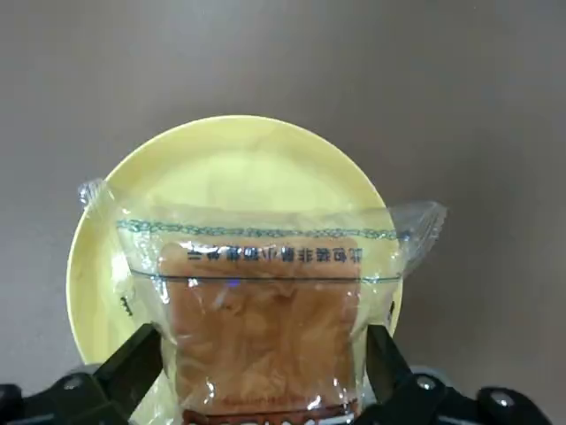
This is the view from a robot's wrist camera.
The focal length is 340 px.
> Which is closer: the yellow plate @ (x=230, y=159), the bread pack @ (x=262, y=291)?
The bread pack.
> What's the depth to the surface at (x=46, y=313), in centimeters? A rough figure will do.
20 cm.
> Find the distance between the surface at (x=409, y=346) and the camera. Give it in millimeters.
223 mm.
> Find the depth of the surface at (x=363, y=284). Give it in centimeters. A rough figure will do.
19 cm.
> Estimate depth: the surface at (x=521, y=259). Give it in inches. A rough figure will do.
9 in.
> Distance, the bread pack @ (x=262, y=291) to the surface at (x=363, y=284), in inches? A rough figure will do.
3 in.
